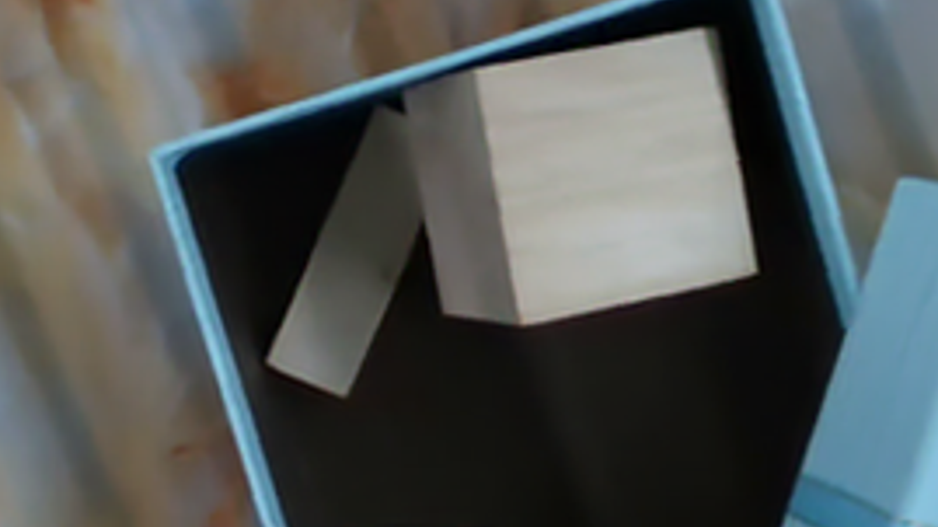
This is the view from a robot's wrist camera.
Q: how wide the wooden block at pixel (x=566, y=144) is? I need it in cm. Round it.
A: approx. 8 cm
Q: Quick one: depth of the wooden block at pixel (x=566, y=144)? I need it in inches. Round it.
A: approx. 14 in
